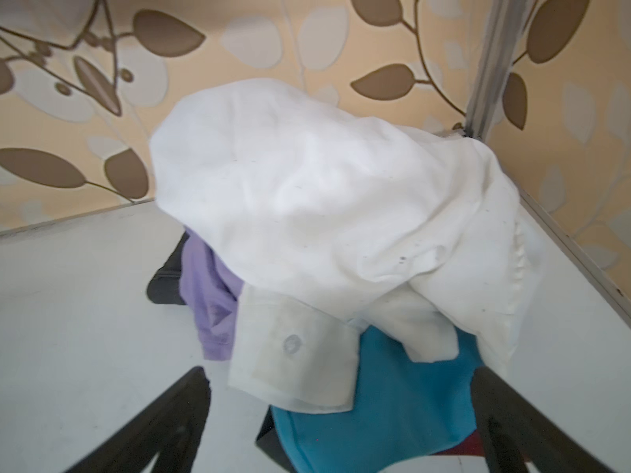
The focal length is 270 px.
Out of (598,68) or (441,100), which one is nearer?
(598,68)

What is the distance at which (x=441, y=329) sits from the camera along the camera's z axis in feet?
0.57

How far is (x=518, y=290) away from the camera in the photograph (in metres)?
0.17

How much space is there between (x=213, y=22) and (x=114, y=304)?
0.37 metres

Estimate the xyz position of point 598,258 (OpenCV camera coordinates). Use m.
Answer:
(0.361, 0.026, 0.309)

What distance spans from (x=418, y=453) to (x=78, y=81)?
558 millimetres

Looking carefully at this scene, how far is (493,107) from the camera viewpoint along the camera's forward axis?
431 mm

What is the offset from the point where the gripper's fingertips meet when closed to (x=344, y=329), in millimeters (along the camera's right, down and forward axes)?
(15, 14, 96)

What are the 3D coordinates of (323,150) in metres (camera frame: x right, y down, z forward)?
(0.007, -0.066, 0.217)

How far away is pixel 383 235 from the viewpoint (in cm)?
17.9

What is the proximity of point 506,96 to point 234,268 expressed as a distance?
0.49 meters

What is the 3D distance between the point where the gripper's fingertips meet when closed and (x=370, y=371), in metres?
0.10

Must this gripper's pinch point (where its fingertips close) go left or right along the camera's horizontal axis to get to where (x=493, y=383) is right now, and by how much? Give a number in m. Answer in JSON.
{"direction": "right", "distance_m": 0.043}

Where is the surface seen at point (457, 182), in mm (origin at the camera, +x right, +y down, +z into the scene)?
(110, -39, 196)

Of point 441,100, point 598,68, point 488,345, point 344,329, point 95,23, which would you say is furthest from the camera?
point 441,100

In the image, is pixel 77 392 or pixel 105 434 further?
pixel 77 392

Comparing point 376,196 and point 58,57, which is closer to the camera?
point 376,196

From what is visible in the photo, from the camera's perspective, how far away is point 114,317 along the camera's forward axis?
358 millimetres

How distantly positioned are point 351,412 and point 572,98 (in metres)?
0.42

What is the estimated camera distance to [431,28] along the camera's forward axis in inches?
14.64

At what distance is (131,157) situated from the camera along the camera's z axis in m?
0.47

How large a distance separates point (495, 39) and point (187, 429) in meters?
0.53

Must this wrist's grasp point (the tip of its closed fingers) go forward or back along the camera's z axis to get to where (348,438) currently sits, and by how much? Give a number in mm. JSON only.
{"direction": "forward", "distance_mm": 70}

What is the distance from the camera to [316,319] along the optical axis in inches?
7.59

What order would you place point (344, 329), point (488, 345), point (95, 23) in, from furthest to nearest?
point (95, 23) → point (344, 329) → point (488, 345)

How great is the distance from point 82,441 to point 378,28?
1.853 ft

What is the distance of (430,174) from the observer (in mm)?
201
